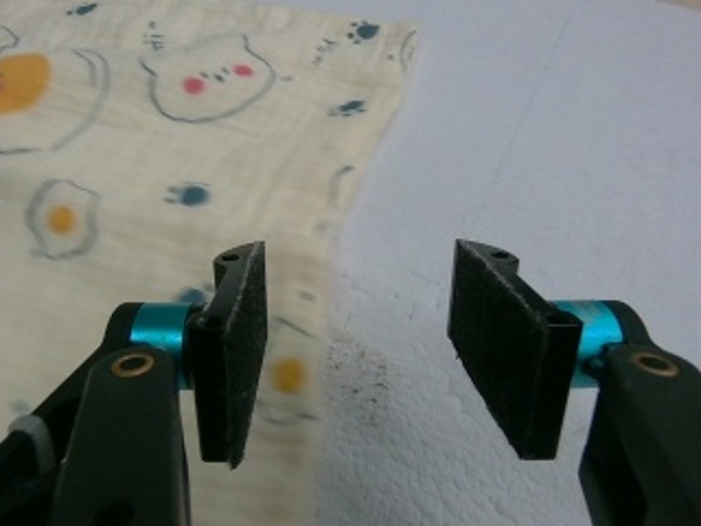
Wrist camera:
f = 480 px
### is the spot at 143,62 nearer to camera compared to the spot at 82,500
No

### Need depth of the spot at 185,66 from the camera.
8.6 inches

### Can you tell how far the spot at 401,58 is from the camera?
9.2 inches

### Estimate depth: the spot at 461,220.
7.0 inches

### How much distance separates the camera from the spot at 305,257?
6.3 inches

